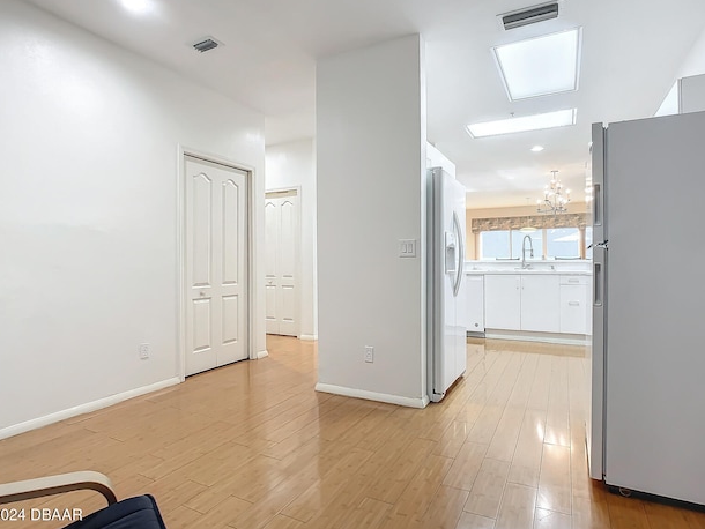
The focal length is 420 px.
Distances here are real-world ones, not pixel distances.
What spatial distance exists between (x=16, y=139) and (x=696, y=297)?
12.9 feet

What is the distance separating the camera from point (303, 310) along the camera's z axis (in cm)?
595

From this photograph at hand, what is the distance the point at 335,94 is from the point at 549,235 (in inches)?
390

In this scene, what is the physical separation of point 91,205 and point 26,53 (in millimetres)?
1056

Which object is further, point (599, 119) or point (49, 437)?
point (599, 119)

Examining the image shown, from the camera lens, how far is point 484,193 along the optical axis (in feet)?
32.8

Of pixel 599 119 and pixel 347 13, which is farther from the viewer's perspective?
pixel 599 119

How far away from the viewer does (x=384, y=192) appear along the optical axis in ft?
10.8

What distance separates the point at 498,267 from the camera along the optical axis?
695 cm

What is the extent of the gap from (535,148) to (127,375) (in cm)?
609

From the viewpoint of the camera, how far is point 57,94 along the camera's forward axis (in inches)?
116

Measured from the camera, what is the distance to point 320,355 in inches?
140

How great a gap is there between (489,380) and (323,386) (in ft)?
5.15

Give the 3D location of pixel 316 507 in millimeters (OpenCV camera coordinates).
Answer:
(-164, 1091, 1878)

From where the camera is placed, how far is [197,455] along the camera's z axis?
238 centimetres

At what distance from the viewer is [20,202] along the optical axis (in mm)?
2739

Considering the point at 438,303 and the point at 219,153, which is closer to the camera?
the point at 438,303

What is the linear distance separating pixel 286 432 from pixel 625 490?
6.10ft

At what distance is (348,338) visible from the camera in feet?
11.4

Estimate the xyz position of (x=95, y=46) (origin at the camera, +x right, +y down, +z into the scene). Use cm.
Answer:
(-198, -168, 319)

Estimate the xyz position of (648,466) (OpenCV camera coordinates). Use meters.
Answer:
(1.34, 0.91, 1.91)

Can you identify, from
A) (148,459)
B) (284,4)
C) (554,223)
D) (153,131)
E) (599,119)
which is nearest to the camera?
(148,459)

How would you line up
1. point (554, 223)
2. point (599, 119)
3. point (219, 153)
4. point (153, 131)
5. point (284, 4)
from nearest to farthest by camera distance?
1. point (284, 4)
2. point (153, 131)
3. point (219, 153)
4. point (599, 119)
5. point (554, 223)
